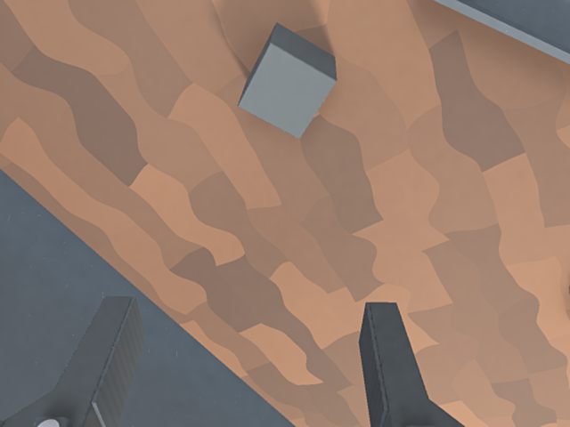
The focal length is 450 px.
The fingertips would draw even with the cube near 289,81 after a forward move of one hundred seventy-one millimetres.
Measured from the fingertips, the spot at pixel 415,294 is three hundred twenty-seven millimetres away.
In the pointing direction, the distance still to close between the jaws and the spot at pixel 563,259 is two hundred six millimetres.
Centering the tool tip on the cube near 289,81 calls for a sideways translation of nine millimetres right.
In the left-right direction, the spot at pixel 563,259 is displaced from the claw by two hundred forty-six millimetres right.
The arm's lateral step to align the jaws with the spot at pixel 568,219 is two hundred thirty-four millimetres right.
